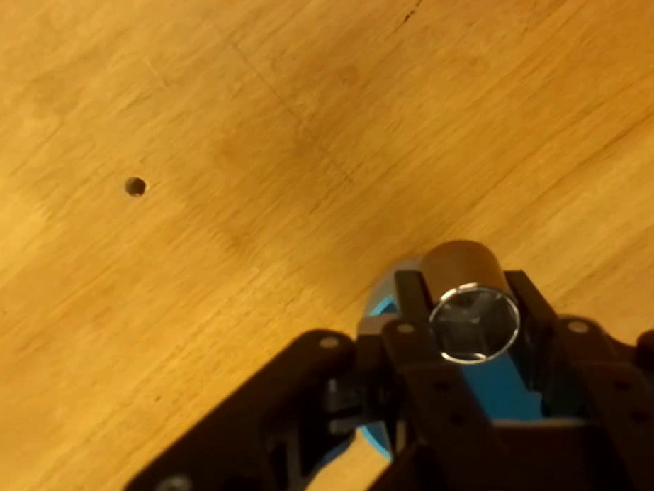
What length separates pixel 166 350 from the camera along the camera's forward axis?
27.3 centimetres

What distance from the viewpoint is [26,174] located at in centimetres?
26.1

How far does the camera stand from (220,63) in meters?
0.247

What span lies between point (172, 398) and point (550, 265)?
0.676ft

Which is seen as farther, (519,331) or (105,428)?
(105,428)

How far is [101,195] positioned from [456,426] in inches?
8.88

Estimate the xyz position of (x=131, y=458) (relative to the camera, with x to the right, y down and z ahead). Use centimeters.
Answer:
(-10.3, 11.3, 28.6)

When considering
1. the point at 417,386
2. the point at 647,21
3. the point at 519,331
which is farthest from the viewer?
the point at 647,21

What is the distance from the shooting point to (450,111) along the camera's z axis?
0.245 m

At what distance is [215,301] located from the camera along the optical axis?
0.268 m

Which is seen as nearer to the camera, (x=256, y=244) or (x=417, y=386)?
(x=417, y=386)

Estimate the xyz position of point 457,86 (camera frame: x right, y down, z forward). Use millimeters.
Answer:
(62, -76, 242)

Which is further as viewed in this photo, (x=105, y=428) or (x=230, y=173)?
(x=105, y=428)

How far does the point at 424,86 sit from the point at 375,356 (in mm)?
161

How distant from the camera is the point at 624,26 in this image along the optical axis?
0.765 feet

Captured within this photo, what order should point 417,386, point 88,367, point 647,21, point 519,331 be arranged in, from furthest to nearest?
point 88,367
point 647,21
point 519,331
point 417,386

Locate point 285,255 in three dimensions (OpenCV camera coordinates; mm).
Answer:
(-20, 5, 262)

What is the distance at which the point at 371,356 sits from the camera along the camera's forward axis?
124mm

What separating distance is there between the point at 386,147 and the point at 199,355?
14.2 centimetres

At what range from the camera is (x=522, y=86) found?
241 millimetres

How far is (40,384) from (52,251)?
71mm

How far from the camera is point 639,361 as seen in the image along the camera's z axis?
0.113 metres

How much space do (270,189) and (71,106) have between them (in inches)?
3.86
